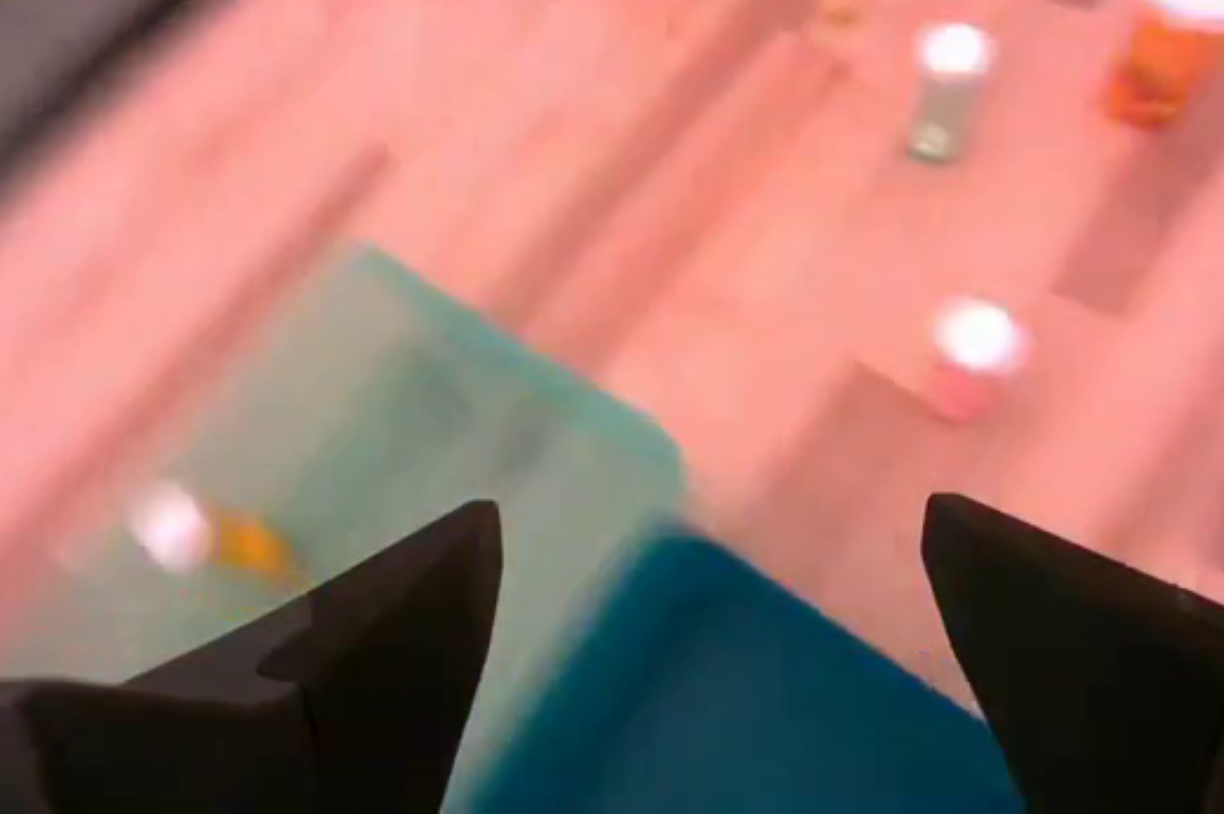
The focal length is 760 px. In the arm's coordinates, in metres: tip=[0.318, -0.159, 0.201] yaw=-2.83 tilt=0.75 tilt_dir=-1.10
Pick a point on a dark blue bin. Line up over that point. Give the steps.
Dark blue bin: at (749, 697)
Going straight down, the gripper lands at: (743, 648)
Offset right in the picture ≈ 0.001 m
Offset up in the picture ≈ -0.018 m
Picture right, in the arm's axes = (cos(yaw), sin(yaw)) = (cos(-2.83), sin(-2.83)) = (-0.952, -0.307)
Picture up, in the arm's axes = (-sin(yaw), cos(yaw)) = (0.307, -0.952)
Move = offset right × picture right + offset up × picture up = 0.001 × (-0.952, -0.307) + (-0.018) × (0.307, -0.952) = (-0.006, 0.017) m
New position = tip + move = (0.318, -0.159) + (-0.006, 0.017) = (0.312, -0.142) m
Length of the move = √((-0.006)² + 0.017²) = 0.018 m
Lined up before moving (within 0.02 m)? 0.018 < 0.02, so yes
